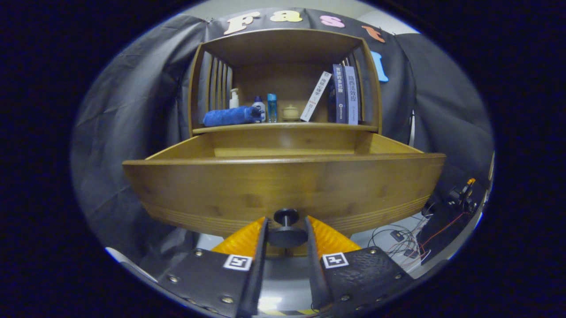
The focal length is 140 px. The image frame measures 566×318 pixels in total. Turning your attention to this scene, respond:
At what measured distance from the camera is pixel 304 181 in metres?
0.135

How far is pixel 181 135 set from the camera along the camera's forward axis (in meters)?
0.674

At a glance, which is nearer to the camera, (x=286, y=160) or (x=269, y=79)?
(x=286, y=160)

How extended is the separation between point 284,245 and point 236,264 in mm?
72

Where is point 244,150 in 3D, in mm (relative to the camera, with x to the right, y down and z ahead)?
(-137, -54, 464)

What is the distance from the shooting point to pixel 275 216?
14.6 centimetres

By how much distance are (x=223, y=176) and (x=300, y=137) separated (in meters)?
0.353

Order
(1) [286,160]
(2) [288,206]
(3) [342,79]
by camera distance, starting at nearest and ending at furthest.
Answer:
(1) [286,160] → (2) [288,206] → (3) [342,79]

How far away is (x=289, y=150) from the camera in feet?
1.527

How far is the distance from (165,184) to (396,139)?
1.121m

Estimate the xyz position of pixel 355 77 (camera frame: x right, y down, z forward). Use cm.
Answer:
(25.1, -35.9, 38.1)

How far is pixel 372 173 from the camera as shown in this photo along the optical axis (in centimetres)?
13.3

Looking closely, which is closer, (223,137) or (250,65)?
(223,137)

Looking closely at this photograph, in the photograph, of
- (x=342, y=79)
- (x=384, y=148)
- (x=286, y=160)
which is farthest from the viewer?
(x=342, y=79)

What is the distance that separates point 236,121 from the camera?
40.0 centimetres

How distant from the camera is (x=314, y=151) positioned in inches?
18.34

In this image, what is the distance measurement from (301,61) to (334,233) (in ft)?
2.524

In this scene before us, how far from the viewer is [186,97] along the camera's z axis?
60.5 cm

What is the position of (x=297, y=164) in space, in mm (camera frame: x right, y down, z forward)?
(11, 0, 128)

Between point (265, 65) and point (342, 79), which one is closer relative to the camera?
point (342, 79)

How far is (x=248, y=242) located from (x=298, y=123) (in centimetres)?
32.5

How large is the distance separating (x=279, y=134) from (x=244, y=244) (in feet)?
1.303

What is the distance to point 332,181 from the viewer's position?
13.5 centimetres
